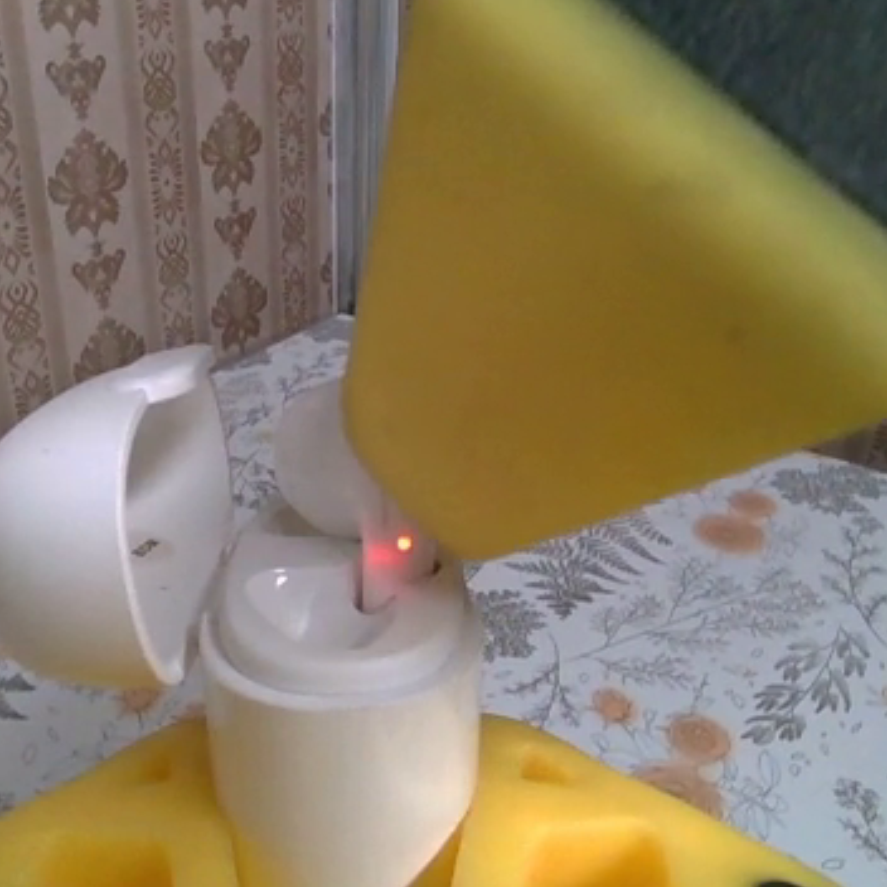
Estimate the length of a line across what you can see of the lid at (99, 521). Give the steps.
Actual span ≈ 2.1 cm
Edges: (80, 387), (123, 686)
Span in the image = √((123 - 80)² + (686 - 387)²) = 302 px
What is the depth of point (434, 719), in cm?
6.4
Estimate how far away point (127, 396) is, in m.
0.07
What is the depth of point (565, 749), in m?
0.08
